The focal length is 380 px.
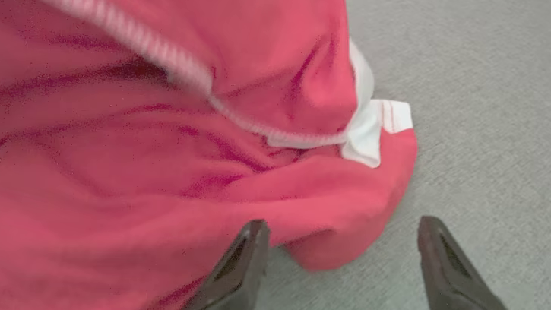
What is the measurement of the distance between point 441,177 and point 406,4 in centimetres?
23.8

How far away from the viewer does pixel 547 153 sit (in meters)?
0.230

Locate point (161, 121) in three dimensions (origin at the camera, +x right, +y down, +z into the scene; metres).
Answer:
(-0.040, -0.012, 0.145)

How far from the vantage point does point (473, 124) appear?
0.251 m

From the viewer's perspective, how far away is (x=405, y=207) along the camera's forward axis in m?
0.200

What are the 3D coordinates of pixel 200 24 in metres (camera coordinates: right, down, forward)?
(-0.023, -0.042, 0.129)

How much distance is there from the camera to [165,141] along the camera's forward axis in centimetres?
14.8

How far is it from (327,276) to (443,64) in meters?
0.217

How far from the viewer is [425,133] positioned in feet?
0.796

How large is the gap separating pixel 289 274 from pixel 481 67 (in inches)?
9.68

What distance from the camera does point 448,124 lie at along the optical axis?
0.249 m

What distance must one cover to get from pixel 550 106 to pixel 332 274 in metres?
0.228

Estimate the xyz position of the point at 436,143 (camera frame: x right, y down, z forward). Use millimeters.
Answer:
(106, -7, 235)

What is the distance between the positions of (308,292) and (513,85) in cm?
24.3

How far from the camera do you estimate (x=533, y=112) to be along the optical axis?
0.260 m

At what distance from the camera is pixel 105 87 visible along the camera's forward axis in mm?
136

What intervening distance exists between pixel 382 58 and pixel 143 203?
0.772 ft

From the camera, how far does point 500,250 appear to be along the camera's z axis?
182mm
